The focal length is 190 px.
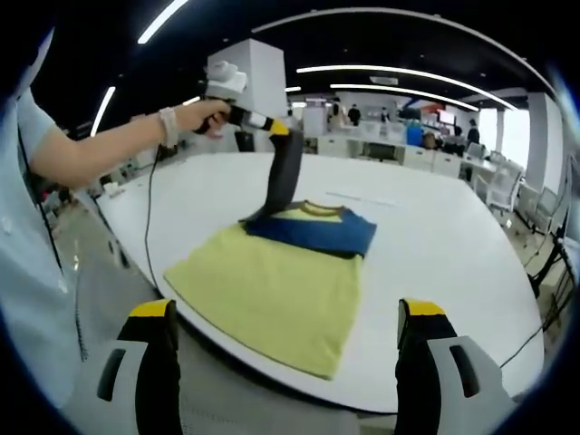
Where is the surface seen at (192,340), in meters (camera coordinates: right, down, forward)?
(-0.147, 0.193, 0.231)

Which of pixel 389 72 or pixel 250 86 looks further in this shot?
pixel 389 72

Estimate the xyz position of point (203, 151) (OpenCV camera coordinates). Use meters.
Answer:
(-1.590, -1.264, 3.295)

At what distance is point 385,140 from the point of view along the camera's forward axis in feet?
6.939

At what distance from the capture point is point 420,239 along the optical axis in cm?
39.3

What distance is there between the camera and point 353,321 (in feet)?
0.803

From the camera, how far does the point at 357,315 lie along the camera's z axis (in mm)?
253

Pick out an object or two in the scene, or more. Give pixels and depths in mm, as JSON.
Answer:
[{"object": "white table", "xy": [435, 245], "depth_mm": 365}, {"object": "yellow template", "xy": [272, 294], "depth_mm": 305}]

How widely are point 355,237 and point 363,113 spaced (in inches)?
285.09

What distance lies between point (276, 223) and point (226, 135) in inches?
118.88

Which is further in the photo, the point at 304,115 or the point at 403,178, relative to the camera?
the point at 304,115

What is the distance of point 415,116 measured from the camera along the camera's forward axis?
411.9 centimetres

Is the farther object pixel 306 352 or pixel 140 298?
pixel 140 298

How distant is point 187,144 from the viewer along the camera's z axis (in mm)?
5436

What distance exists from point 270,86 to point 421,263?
3.411 m

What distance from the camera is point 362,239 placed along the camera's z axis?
16.11 inches

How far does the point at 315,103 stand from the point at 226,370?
559.4 centimetres

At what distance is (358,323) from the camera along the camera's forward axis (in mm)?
240
